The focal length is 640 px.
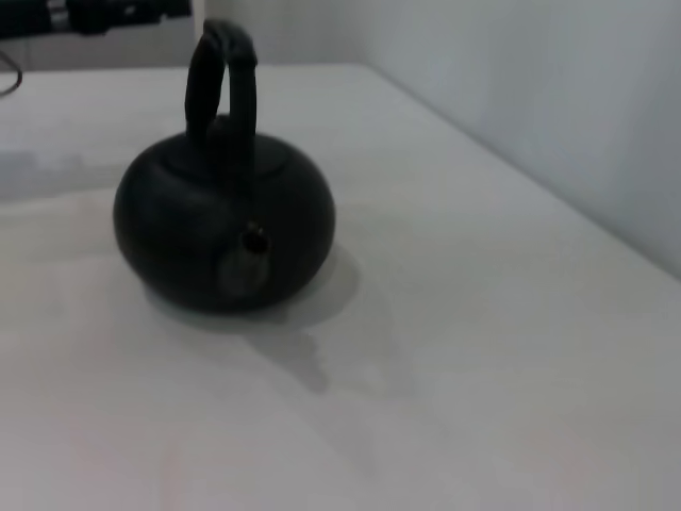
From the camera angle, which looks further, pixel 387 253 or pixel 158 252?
pixel 387 253

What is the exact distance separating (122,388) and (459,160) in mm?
384

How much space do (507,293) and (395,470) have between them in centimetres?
16.8

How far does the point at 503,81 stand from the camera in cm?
59.5

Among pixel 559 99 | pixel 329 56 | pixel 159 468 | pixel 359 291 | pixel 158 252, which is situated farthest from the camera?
pixel 329 56

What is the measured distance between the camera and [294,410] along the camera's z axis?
12.79 inches

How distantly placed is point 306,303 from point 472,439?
0.441 feet

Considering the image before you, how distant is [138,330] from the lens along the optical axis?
0.369 metres

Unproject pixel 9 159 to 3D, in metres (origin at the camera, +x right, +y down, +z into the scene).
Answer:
(-0.284, -0.082, 0.546)

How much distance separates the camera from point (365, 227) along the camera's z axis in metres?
0.487

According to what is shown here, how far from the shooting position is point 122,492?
0.279 metres

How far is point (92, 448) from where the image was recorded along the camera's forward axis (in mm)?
297

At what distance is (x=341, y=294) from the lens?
41.1cm

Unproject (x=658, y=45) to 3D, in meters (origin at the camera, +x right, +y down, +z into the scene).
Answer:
(0.210, -0.144, 0.441)

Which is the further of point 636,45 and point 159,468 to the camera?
point 636,45

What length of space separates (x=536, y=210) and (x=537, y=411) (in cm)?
23.4

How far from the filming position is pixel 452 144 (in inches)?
25.04

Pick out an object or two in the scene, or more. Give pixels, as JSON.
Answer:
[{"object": "handle", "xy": [217, 80]}]
